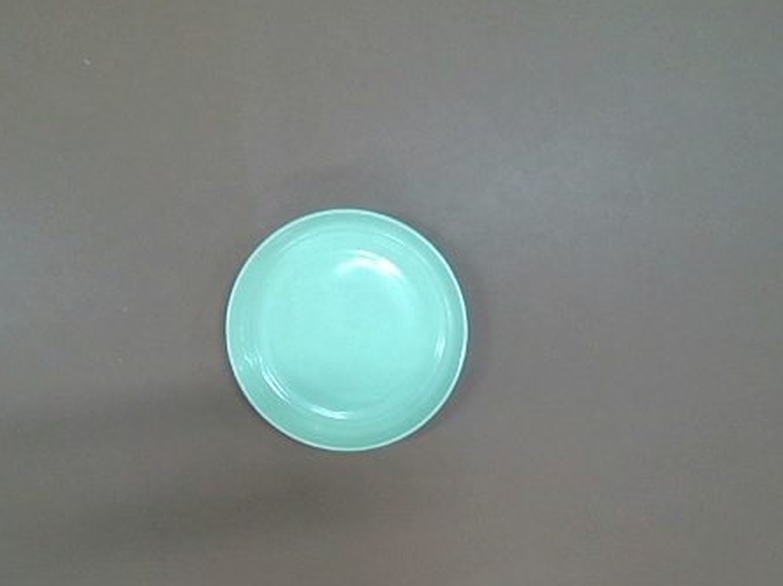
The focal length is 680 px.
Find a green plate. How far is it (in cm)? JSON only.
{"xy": [345, 312], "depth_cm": 57.9}
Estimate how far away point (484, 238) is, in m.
0.569
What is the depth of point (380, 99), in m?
0.551
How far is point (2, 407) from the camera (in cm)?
60.2
